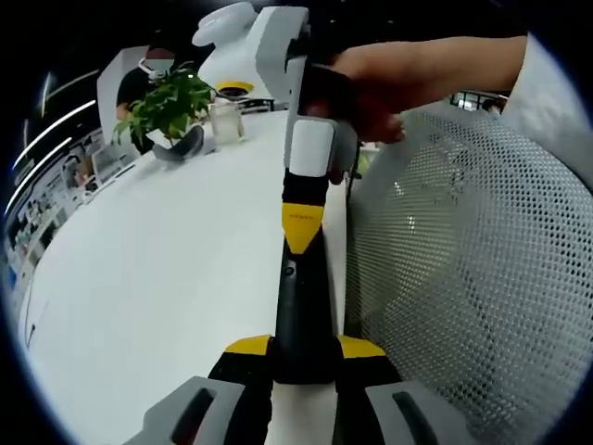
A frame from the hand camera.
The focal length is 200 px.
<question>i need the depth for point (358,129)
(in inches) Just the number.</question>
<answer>4.2</answer>
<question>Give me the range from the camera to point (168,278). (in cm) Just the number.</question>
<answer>16.6</answer>
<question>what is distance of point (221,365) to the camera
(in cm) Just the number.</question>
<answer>6.7</answer>
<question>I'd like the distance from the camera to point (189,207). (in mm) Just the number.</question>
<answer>264</answer>
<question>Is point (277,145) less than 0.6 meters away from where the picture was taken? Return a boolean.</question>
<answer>true</answer>
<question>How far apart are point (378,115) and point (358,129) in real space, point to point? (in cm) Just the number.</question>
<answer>1.7</answer>
